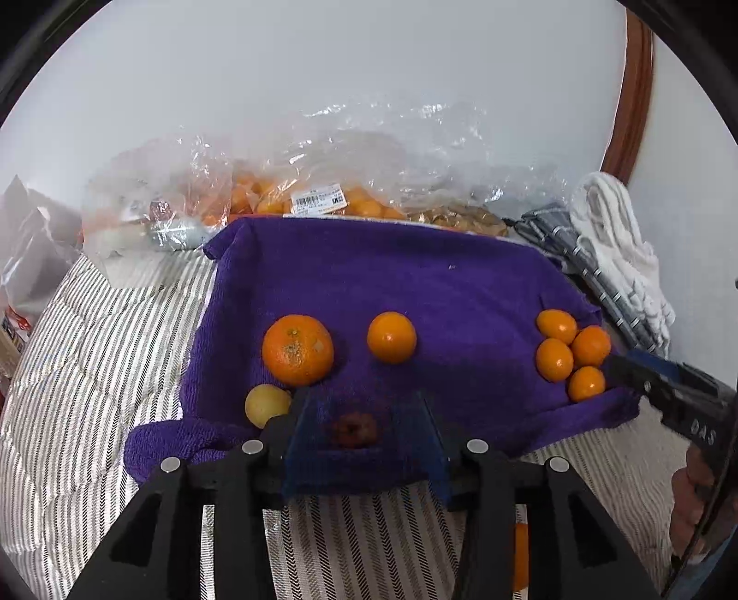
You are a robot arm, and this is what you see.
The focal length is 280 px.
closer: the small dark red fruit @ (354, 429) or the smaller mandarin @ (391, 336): small dark red fruit
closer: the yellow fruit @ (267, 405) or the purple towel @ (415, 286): yellow fruit
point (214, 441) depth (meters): 0.097
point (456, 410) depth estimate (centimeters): 16.5
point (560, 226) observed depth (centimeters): 32.9
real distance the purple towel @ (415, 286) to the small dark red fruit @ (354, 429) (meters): 0.149
